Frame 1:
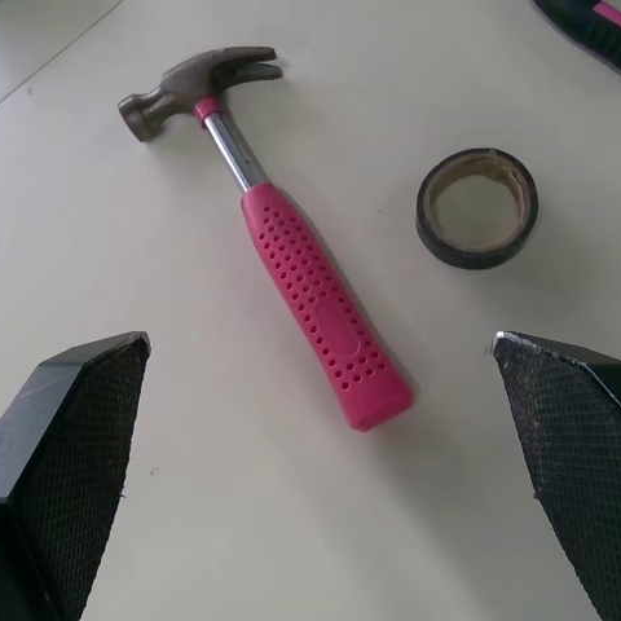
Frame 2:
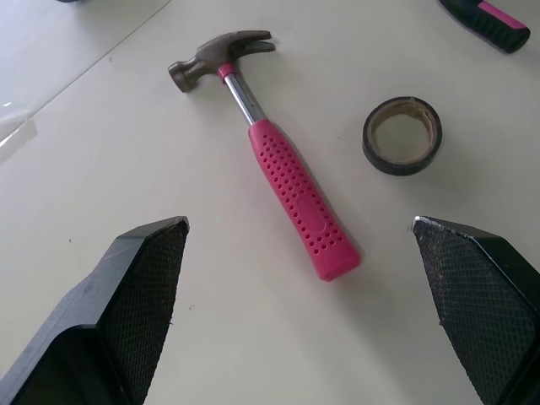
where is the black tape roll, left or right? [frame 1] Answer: Right.
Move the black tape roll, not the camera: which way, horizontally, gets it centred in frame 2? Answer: Left.
